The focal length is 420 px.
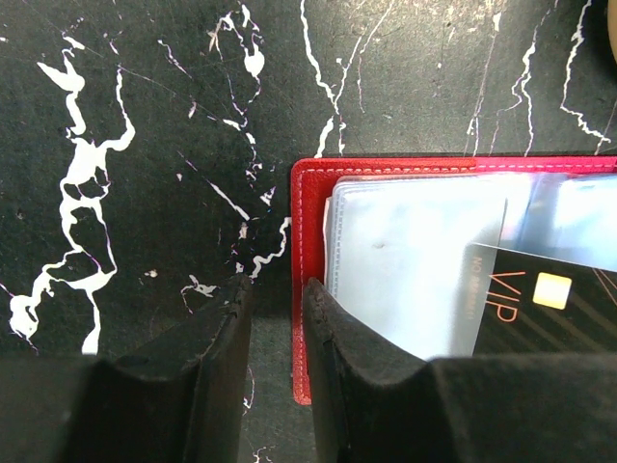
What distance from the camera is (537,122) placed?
132 mm

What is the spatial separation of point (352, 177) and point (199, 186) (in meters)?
0.050

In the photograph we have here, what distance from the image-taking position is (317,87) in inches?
4.91

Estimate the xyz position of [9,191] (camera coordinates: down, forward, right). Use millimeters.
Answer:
(-14, 134, -101)

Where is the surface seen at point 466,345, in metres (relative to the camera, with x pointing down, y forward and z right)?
(0.041, 0.152, 0.056)

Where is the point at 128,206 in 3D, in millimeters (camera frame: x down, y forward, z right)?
(-8, 138, -61)

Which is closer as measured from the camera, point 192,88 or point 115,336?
point 192,88

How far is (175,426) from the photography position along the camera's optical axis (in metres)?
0.051

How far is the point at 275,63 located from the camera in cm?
12.1

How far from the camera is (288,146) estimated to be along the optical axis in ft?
0.432

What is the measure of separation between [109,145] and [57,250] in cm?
4.6

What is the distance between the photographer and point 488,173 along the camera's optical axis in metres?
0.136

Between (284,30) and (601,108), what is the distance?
0.098 m

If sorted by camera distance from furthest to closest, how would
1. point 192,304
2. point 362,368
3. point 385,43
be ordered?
point 192,304, point 385,43, point 362,368

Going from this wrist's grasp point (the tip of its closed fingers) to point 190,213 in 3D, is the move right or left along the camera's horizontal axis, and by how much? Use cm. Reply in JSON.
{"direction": "left", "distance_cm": 2.8}

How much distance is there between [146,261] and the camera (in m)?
0.147

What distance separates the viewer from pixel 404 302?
0.483 ft

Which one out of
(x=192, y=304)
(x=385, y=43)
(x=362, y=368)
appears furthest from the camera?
(x=192, y=304)

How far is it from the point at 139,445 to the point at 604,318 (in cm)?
13.3

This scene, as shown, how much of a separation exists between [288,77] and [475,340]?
0.357ft

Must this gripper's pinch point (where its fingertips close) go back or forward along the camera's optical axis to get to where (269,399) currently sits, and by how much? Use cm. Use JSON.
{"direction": "forward", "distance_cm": 2.9}

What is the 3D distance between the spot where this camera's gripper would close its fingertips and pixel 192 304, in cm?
3.4

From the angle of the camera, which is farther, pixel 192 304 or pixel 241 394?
pixel 192 304

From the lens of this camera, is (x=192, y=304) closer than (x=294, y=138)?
No

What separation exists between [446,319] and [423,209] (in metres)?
0.042

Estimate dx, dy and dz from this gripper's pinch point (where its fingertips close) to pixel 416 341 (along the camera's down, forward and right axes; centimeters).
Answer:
(2.1, 0.4, 5.1)

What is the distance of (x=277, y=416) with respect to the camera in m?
0.182
